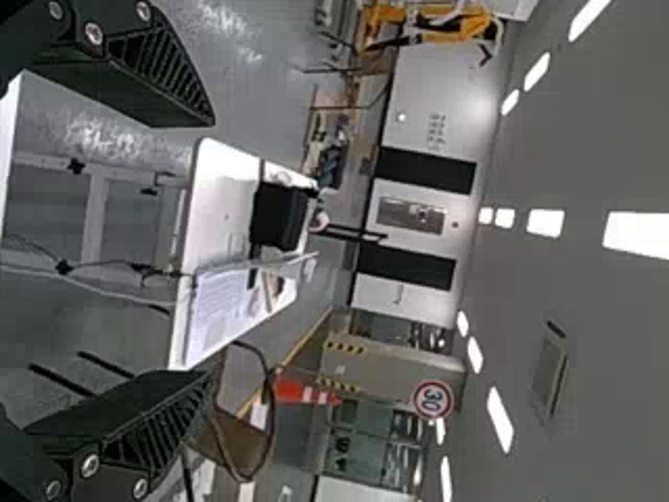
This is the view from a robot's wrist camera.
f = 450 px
depth margin the point at 414,197 over the point at 239,480: 7.90 meters.
farther object (the point at 34,203 | the point at 655,151): The point at 655,151.
deeper object, the point at 331,312 vs the point at 471,381: The point at 331,312.
depth to the point at 358,411: 10.37 meters.
